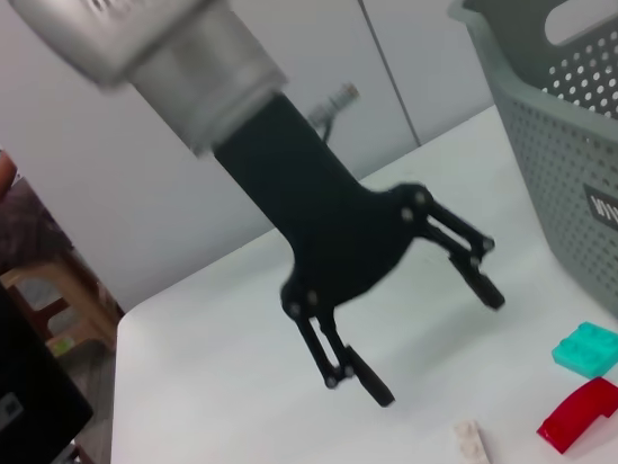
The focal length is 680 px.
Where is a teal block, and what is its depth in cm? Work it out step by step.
Pixel: (593, 349)
Endpoints: (571, 369), (610, 332)
Span in the image = √((610 − 571)² + (369 − 332)²) = 54 px
Actual span ≈ 3.2 cm
Distance = focal length × actual span ÷ span in the image = 680 × 3.2 ÷ 54 = 40.3 cm
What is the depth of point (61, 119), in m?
0.665
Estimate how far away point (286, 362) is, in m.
0.527
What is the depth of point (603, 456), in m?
0.342
